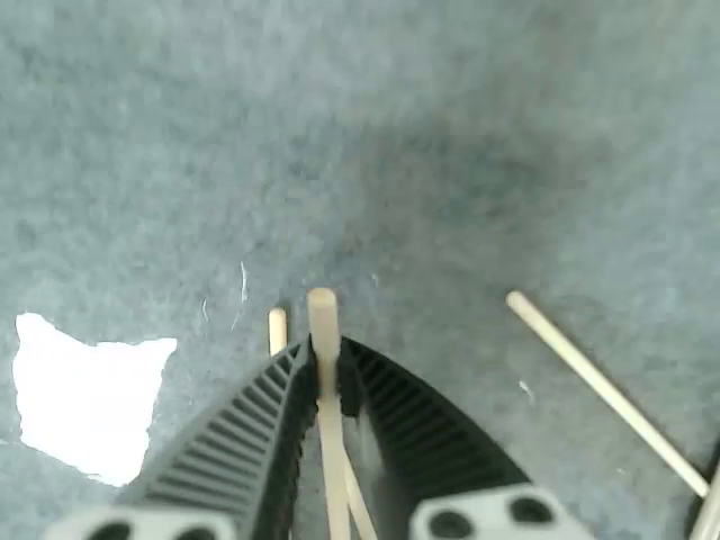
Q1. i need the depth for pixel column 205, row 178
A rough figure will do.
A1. Around 142 millimetres.

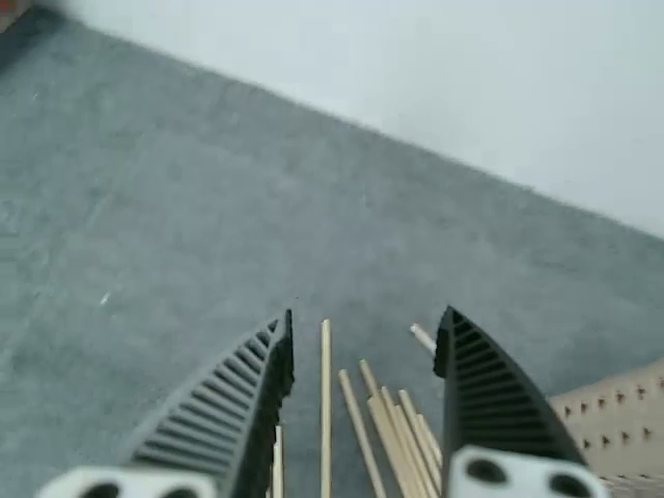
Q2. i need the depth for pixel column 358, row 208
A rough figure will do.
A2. Around 390 millimetres.

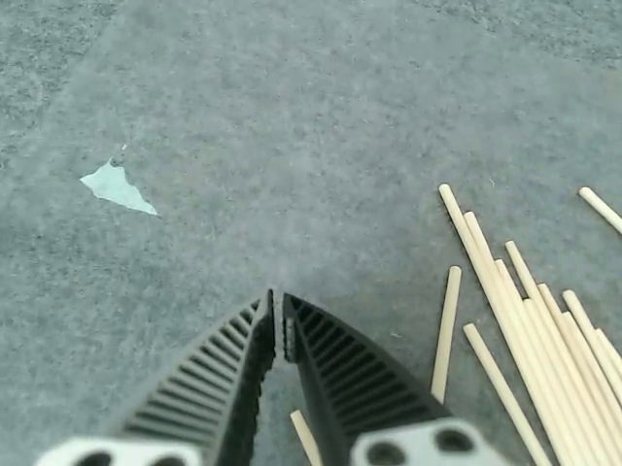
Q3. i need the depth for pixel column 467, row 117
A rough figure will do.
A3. Around 212 millimetres.

